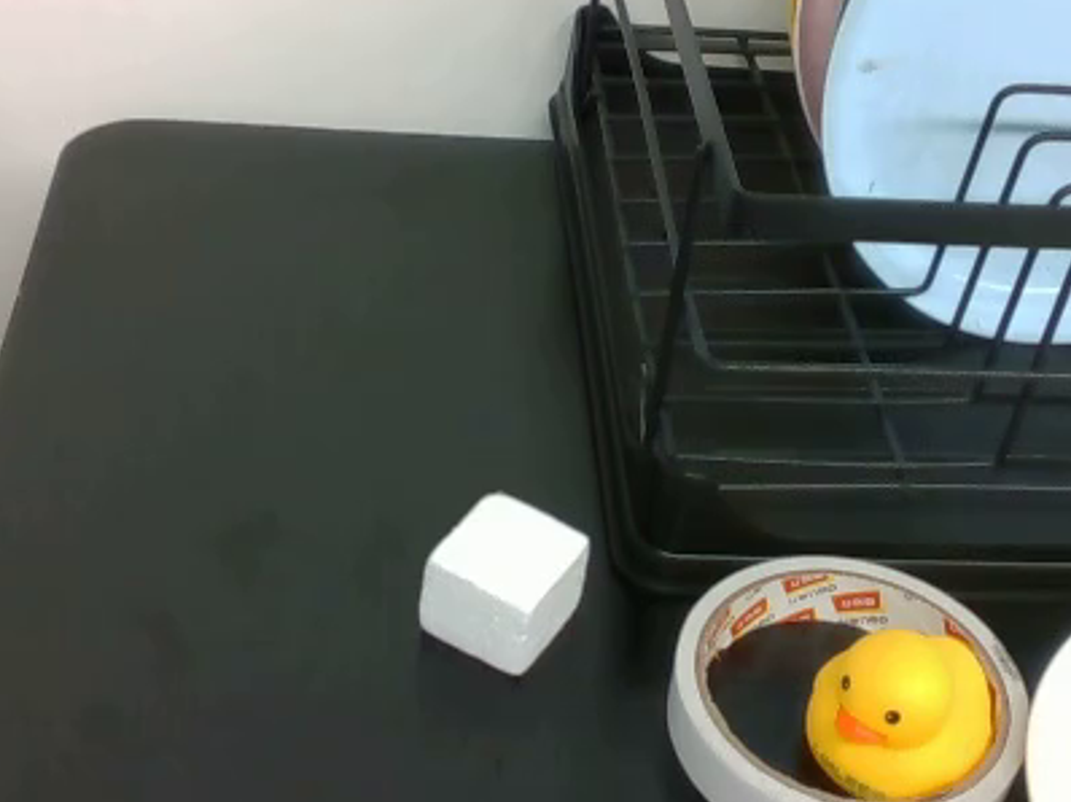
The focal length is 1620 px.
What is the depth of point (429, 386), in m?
0.56
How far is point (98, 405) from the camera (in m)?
0.53
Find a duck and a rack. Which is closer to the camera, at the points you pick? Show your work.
Duck: pixel (900, 706), depth ≈ 41.8 cm
Rack: pixel (779, 407), depth ≈ 54.6 cm
Depths: 41.8 < 54.6
Closer: duck
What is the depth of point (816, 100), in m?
0.53
